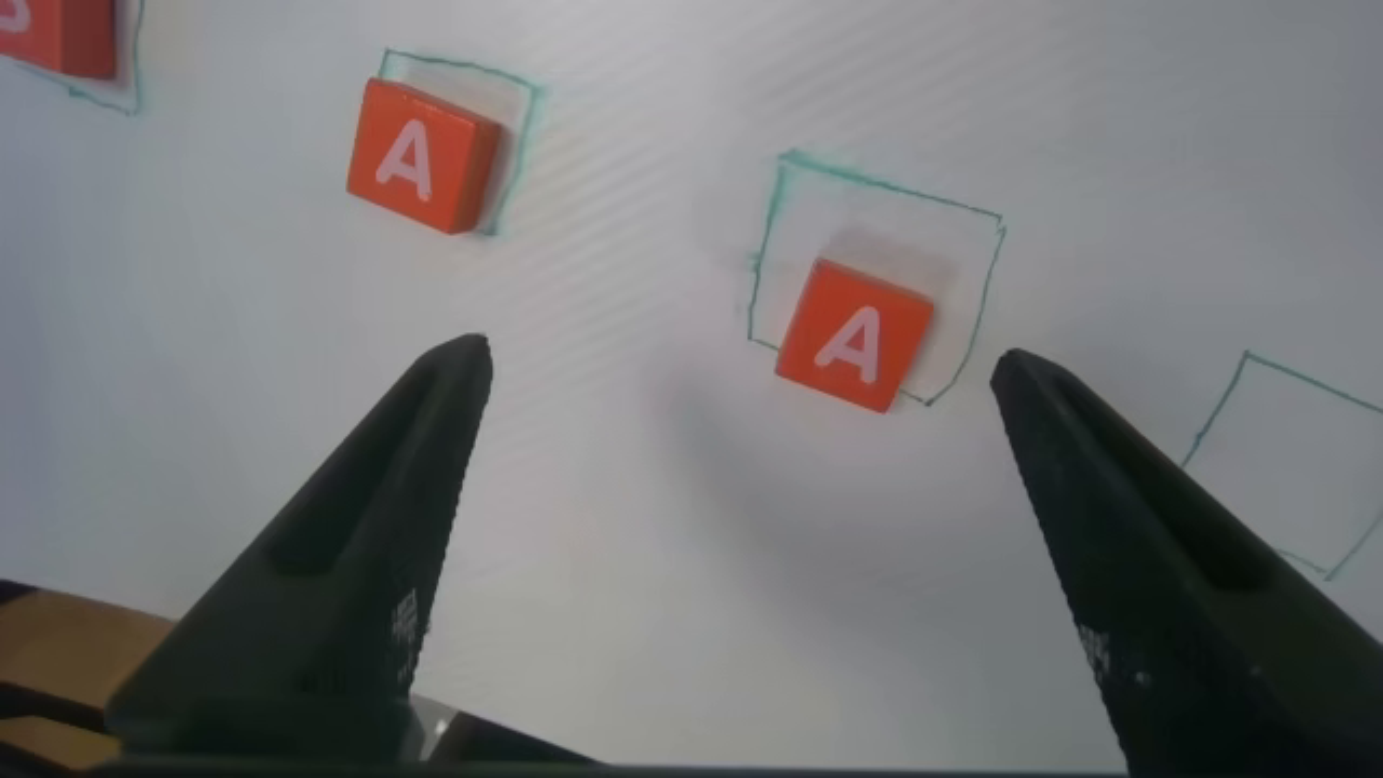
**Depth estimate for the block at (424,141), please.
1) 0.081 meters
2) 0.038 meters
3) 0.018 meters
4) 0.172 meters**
4

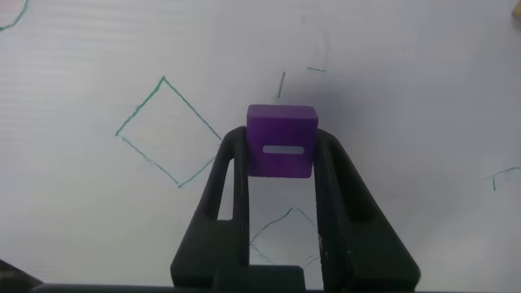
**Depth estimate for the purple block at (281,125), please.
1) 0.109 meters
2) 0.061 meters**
1

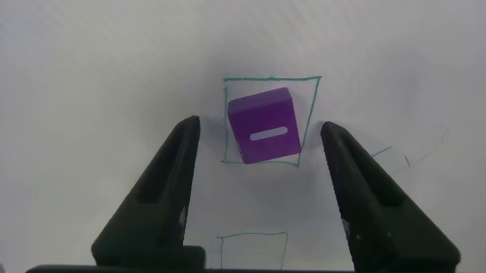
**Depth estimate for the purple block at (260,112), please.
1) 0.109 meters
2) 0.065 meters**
1

